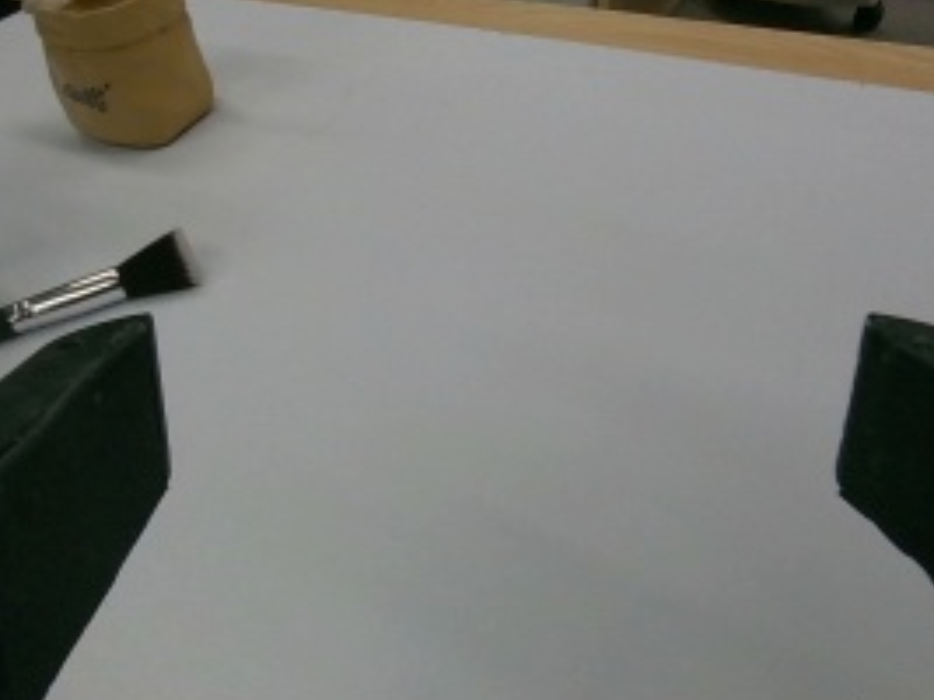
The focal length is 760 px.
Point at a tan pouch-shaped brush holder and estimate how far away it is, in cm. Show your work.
Pixel: (120, 50)
Edge pixels: (54, 80), (193, 32)
Apparent span = √((193 − 54)² + (80 − 32)²) = 147 px
Physical span ≈ 7.6 cm
Depth = focal length × physical span ÷ apparent span = 760 × 7.6 ÷ 147 = 39.3 cm
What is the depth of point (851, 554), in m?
0.200
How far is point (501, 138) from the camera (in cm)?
37.7
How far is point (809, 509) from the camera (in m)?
0.211
